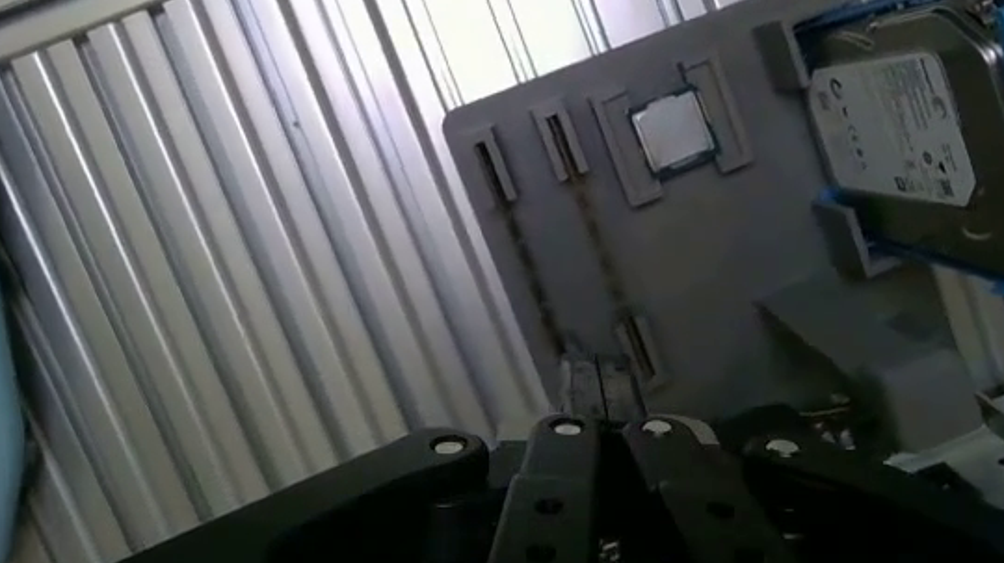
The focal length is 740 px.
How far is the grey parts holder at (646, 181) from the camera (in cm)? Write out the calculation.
Physical size: about 16.7 cm
Edge pixels: (510, 295), (825, 175)
Size in pixels = sqrt((825 - 510)^2 + (295 - 175)^2) = 337 px
Depth = focal length * physical size / size in pixels = 740 * 16.7 / 337 = 36.7 cm
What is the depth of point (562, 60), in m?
0.364
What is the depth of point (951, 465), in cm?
36.0
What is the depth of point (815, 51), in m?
0.327
